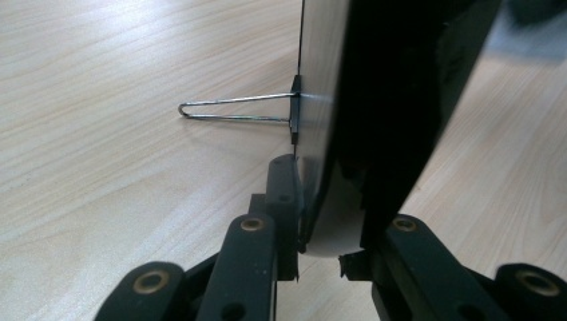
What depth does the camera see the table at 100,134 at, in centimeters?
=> 16.7 cm.
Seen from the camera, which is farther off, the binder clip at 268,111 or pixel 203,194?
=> The binder clip at 268,111.
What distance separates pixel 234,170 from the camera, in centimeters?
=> 17.4 cm.
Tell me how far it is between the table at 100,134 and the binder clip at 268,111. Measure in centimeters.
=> 10.2 cm.
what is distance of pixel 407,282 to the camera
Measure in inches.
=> 2.3 in.
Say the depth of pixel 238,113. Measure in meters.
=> 0.194 m.
